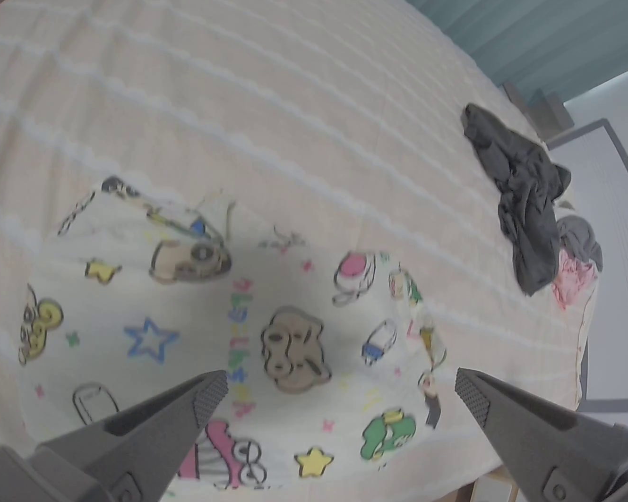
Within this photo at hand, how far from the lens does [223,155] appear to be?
207 millimetres

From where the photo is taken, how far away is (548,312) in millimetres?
460

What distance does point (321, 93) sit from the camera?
0.923ft

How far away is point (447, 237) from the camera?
0.32m

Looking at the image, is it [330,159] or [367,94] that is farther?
[367,94]

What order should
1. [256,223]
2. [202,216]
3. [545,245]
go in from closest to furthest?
[202,216] < [256,223] < [545,245]

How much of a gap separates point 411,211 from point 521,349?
1.243 ft

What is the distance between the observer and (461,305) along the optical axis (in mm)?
298

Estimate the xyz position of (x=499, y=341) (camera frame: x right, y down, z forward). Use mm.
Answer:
(307, 153, 326)

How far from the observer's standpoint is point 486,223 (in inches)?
15.16

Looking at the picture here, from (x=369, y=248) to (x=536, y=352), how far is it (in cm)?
50.9

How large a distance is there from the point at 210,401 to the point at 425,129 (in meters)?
0.46

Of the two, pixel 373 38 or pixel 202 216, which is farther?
pixel 373 38

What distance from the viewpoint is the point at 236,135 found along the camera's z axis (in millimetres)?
216

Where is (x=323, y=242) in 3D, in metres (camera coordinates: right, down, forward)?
(0.009, -0.007, 0.229)

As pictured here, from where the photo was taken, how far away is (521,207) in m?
0.41

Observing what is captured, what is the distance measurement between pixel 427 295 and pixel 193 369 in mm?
253

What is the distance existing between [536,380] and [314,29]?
82.9cm

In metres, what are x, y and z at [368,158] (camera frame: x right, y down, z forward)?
(0.066, -0.115, 0.286)

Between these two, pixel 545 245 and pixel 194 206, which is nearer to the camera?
pixel 194 206

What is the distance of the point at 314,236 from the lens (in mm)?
227

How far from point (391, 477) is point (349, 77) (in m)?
0.52

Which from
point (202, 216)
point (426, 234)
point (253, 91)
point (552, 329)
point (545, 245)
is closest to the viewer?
point (202, 216)
